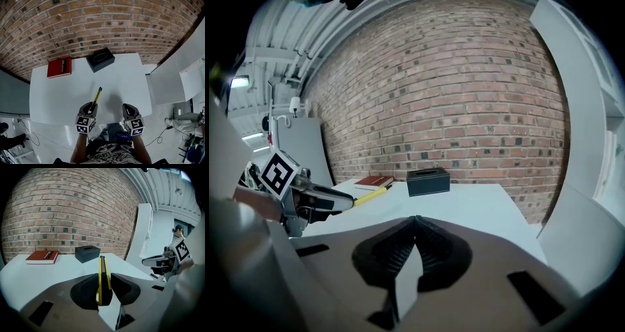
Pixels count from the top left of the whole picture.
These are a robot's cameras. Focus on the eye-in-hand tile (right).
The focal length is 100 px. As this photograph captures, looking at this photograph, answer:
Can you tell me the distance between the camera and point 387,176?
0.70 metres

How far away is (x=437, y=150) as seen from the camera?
1.754 ft

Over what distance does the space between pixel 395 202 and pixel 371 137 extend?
50.4 centimetres

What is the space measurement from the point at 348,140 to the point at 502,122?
1110 mm

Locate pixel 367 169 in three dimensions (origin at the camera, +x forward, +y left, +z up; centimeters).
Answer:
(76.3, 41.0, -2.4)

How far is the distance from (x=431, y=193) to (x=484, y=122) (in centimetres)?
44.5

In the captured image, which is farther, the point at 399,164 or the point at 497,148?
the point at 399,164

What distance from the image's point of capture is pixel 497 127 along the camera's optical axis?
1.286ft

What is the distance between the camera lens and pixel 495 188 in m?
0.40

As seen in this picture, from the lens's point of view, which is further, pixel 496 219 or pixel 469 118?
pixel 469 118

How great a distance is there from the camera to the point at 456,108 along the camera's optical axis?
17.24 inches

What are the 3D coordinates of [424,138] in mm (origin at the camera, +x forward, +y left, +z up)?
(541, -40, 160)

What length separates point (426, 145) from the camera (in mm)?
546

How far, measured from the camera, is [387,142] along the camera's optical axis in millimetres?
627

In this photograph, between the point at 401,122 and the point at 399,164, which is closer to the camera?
the point at 401,122

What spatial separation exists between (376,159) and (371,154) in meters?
0.06

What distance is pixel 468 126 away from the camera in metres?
0.44
